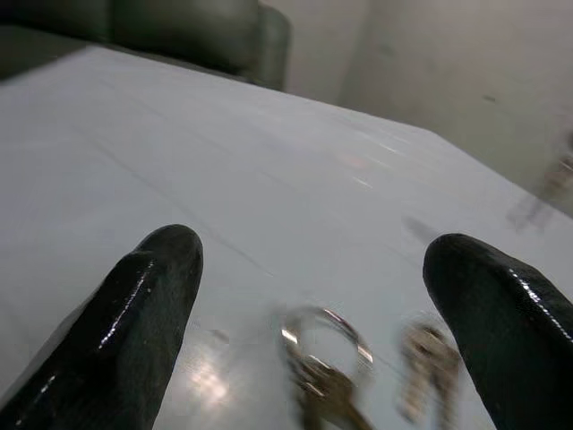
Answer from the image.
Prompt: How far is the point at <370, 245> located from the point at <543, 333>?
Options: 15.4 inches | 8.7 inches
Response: 8.7 inches

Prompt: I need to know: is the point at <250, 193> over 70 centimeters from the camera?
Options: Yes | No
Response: No

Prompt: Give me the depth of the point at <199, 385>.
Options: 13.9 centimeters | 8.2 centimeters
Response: 13.9 centimeters

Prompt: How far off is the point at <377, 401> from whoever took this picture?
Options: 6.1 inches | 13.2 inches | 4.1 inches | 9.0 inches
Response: 6.1 inches

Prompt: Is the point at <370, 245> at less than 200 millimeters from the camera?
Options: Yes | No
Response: No

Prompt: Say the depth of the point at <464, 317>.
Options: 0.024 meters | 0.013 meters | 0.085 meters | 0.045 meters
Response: 0.085 meters

